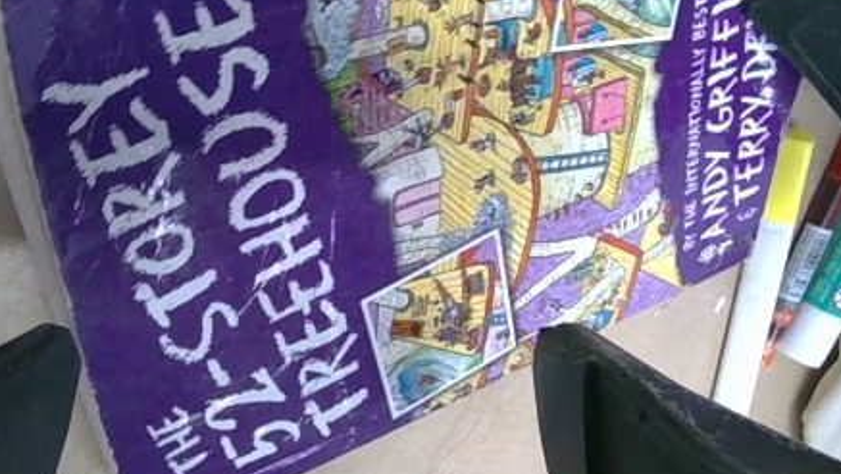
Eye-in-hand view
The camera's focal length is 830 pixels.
Input: What left-right shift would put the TCP in line with the purple book? Tell me briefly.
Output: 1.4cm to the right, more or less.
Input: Along the approach direction, how far is the purple book past the fingertips? Tell me briefly.
Output: About 4.5cm.
